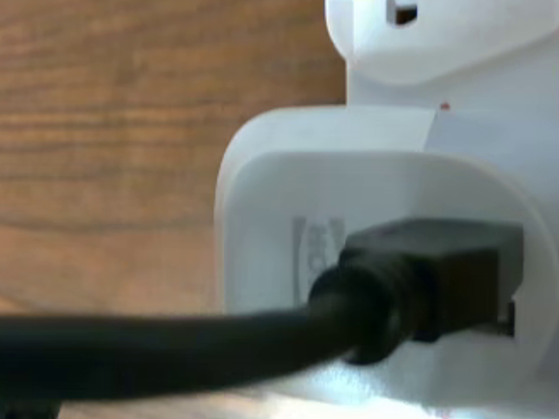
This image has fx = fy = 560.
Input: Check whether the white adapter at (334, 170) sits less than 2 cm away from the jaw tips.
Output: No
